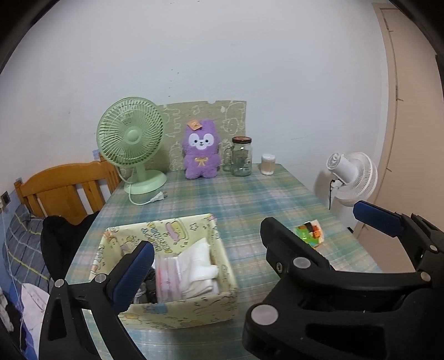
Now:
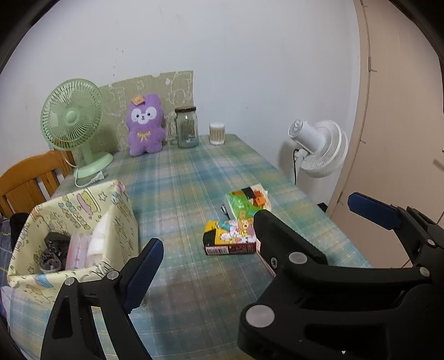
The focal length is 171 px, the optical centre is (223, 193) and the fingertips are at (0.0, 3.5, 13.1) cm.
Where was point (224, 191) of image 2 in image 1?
[285, 223]
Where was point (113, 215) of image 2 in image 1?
[215, 247]
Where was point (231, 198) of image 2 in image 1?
[297, 231]
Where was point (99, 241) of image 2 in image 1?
[204, 269]
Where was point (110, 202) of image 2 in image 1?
[200, 231]
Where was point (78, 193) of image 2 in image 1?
[167, 222]
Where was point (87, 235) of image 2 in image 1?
[172, 259]
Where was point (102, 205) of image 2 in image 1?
[191, 233]
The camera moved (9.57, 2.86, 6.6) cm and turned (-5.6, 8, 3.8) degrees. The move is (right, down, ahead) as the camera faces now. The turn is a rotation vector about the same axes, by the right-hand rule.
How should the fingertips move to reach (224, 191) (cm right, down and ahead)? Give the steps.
Match in image 1: (285, 223)
Lens distortion: too large to triangulate
Depth: about 36.0 cm
Right of the camera = (x - centre x) * depth / focal length = (224 - 223) * 36.0 / 171 = 0.2 cm
Down from the camera = (y - centre y) * depth / focal length = (191 - 193) * 36.0 / 171 = -0.4 cm
From the fingertips = (right, down, depth) - fingertips = (0.2, -0.4, 36.0) - (0.0, 3.5, 13.1) = (0.2, -3.9, 22.9) cm
Between the fingers? no
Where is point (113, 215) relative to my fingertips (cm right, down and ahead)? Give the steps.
Match in image 1: (215, 247)
Lens distortion: too large to triangulate
Depth: about 15.9 cm
Right of the camera: about -12.2 cm
Down from the camera: about 2.4 cm
From the fingertips = (right, down, depth) - fingertips = (-12.2, 2.4, 15.9) - (0.0, 3.5, 13.1) = (-12.2, -1.1, 2.8) cm
Between the fingers? no
